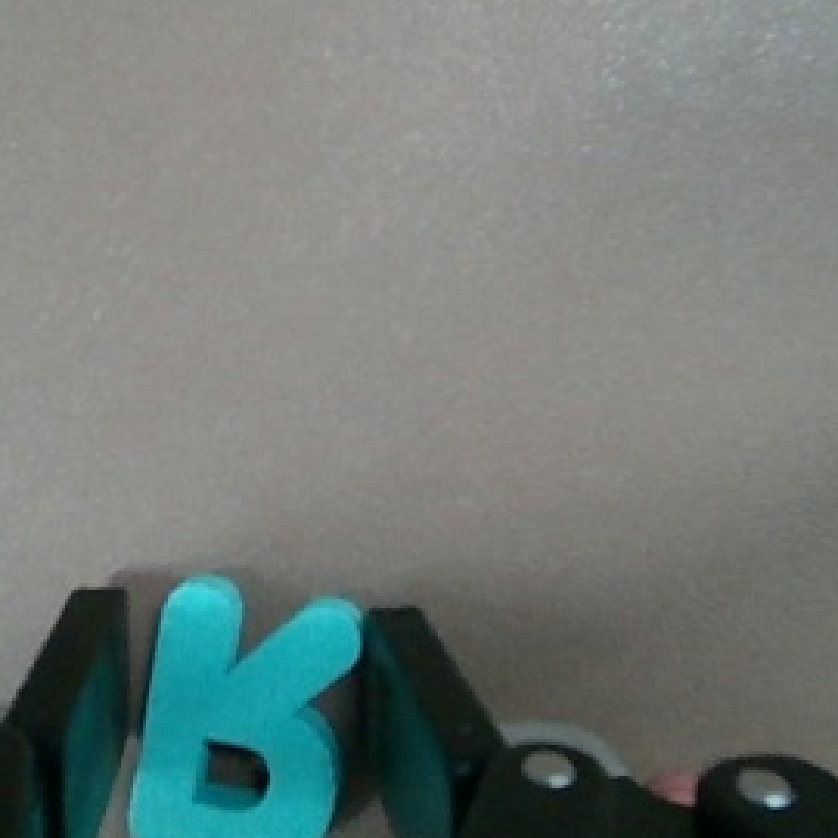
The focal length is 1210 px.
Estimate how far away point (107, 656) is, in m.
0.147
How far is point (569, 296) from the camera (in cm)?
15.5
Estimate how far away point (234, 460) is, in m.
0.157
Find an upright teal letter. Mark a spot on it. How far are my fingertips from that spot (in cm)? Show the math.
Where the fingertips would meet: at (253, 698), depth ≈ 16.4 cm
Upright teal letter: at (234, 734), depth ≈ 14.6 cm
Forward = object depth - fingertip depth = 14.6 - 16.4 = -1.8 cm
Right of the fingertips ≈ -0.1 cm
Down from the fingertips ≈ -0.3 cm
Straight-line distance = sqrt(forward^2 + right^2 + down^2) = sqrt((-1.8)^2 + (-0.1)^2 + (-0.3)^2) = 1.8 cm
